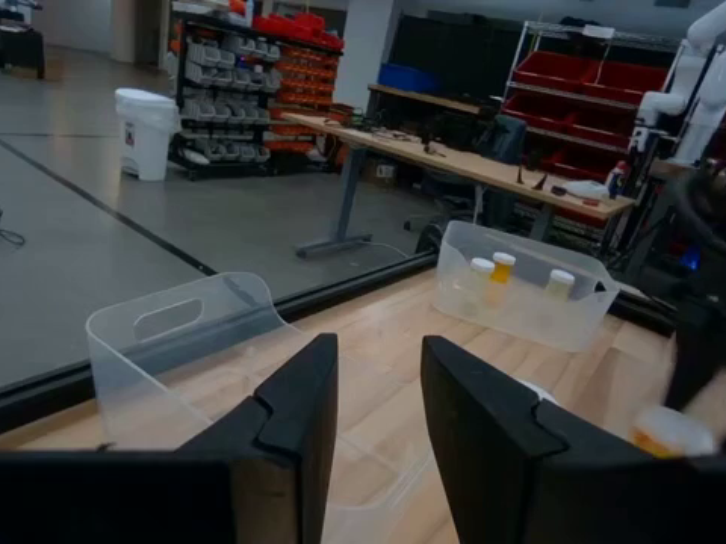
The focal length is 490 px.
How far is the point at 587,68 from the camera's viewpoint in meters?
3.493

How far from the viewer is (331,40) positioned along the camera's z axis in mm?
4259

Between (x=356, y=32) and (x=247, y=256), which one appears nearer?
(x=247, y=256)

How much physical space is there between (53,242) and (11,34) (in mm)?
3295

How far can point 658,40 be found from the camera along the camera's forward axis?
10.903ft

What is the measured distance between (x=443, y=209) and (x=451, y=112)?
2.495 ft

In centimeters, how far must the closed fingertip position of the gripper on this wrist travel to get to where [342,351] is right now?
34.7

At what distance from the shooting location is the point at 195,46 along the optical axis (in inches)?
134.24

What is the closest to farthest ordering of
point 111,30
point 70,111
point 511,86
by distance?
1. point 511,86
2. point 70,111
3. point 111,30

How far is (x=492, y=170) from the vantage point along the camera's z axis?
2.291 metres

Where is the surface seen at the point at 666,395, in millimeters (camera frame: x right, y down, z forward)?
(222, 91, 366)

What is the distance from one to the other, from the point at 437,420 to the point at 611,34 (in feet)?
13.504

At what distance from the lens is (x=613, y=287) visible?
552mm

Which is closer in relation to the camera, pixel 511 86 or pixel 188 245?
pixel 188 245

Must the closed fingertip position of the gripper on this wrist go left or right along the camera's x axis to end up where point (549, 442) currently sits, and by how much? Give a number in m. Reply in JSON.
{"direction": "right", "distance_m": 0.018}

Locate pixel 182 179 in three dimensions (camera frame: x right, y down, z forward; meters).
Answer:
(-1.371, -0.703, 3.643)

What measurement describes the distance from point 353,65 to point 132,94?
2.140 meters

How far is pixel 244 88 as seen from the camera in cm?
371.6

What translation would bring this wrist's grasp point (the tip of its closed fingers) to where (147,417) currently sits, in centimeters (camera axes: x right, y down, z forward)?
(-12.0, 5.7, 14.3)

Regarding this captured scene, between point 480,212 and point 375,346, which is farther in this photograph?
point 480,212

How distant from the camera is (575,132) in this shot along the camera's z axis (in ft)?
11.495

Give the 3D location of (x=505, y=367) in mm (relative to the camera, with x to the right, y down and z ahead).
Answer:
(141, 96, 493)

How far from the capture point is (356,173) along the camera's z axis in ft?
9.347

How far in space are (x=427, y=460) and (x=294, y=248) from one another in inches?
101.10

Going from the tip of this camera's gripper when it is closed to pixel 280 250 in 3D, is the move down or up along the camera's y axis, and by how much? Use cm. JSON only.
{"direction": "up", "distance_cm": 14.5}

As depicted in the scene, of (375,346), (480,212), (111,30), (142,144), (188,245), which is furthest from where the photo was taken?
(111,30)

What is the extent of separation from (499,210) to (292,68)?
2.294 meters
